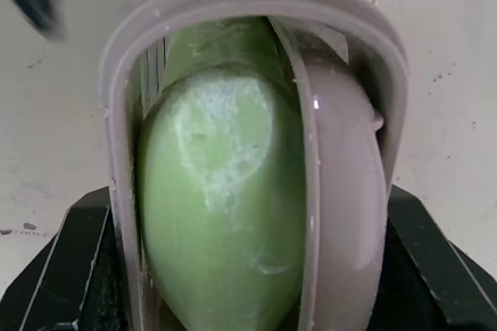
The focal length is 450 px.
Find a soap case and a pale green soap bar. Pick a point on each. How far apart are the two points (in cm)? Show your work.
Soap case: pixel (340, 115), depth ≈ 5.5 cm
Pale green soap bar: pixel (222, 191), depth ≈ 5.8 cm
Difference in the image plane ≈ 1.7 cm
Depth difference = 5.8 − 5.5 = 0.3 cm
Straight-line distance = √(difference in the image plane² + depth difference²) = √(1.7² + 0.3²) = 1.7 cm
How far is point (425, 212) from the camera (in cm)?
7.1
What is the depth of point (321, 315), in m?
0.06
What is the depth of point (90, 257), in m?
0.06
